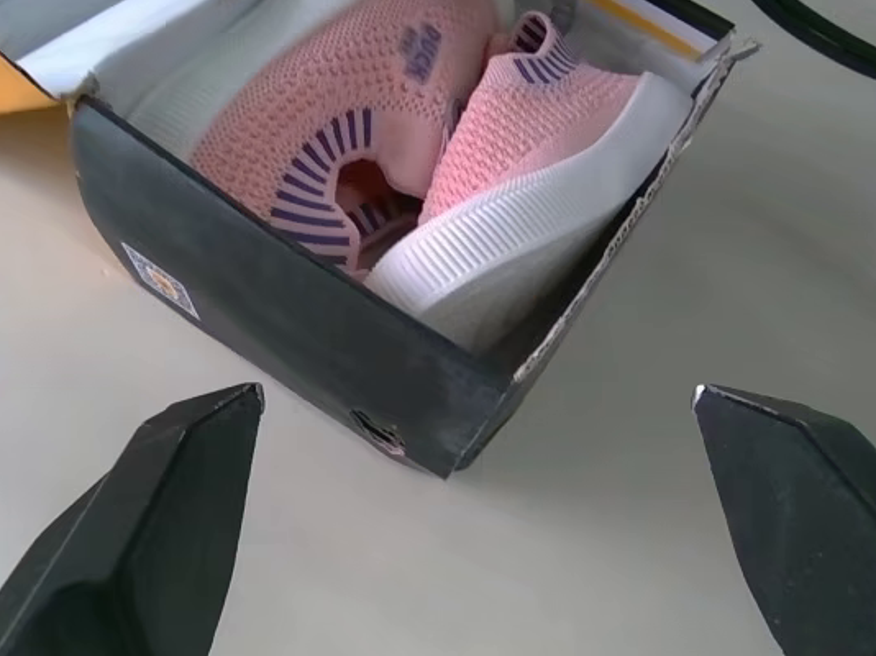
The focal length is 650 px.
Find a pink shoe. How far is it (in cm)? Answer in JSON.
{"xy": [561, 136], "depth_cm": 18.0}
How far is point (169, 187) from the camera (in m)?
0.145
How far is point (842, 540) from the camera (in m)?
0.067
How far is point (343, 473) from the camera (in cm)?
18.6
